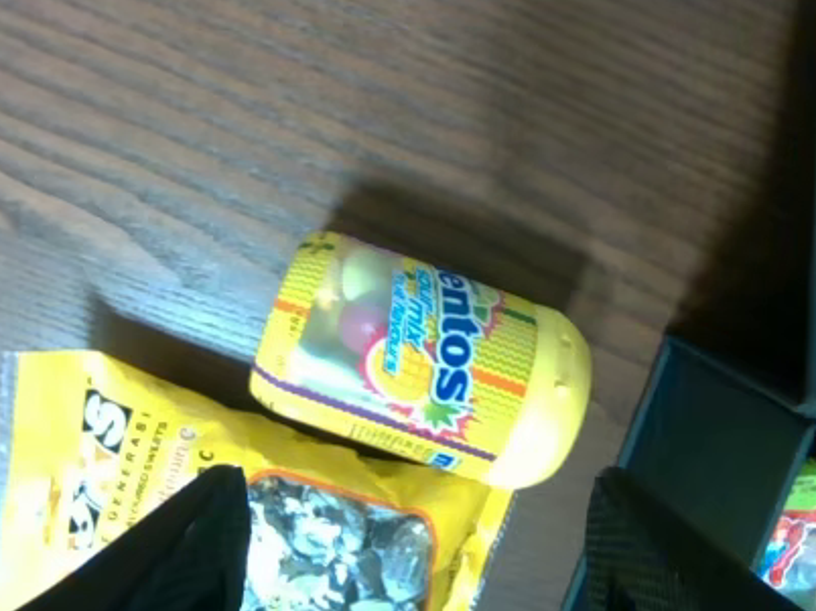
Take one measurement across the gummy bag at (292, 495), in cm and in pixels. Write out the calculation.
Physical size ~ 16.6 cm
Endpoints: (6, 484), (509, 504)
Apparent size = sqrt((509 - 6)**2 + (504 - 484)**2) = 503 px
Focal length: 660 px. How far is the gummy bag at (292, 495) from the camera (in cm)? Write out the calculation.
Depth = focal length * physical size / apparent size = 660 * 16.6 / 503 = 21.8 cm
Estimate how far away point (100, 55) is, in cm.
21.8
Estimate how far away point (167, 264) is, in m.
0.229
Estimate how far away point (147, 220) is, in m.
0.227
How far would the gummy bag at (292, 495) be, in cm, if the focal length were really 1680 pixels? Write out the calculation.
Depth = focal length * physical size / apparent size = 1680 * 16.6 / 503 = 55.4 cm
